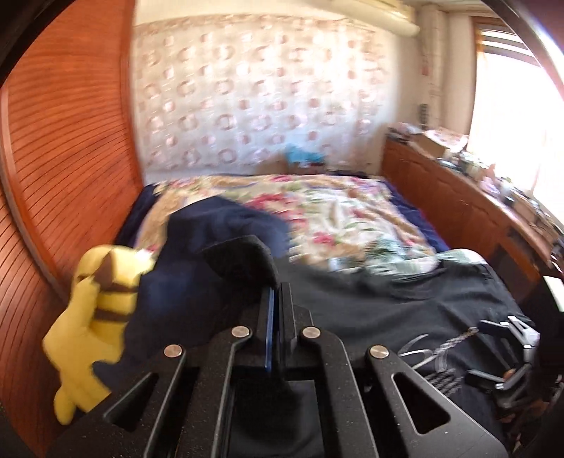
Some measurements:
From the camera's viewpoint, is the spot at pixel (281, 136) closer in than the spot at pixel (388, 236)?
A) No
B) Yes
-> A
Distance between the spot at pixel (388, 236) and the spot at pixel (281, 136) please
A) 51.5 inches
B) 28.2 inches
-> A
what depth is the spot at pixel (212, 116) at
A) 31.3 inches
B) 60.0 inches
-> B
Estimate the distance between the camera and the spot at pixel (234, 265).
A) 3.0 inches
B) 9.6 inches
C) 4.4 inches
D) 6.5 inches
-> C
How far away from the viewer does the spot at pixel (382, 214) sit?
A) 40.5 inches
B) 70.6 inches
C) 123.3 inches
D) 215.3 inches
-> A
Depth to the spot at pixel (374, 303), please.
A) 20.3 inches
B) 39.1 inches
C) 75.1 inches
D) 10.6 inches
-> D
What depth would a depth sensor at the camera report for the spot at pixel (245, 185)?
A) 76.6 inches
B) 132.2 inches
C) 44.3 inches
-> C
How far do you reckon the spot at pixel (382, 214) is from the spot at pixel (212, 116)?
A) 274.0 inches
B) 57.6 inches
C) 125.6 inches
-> B
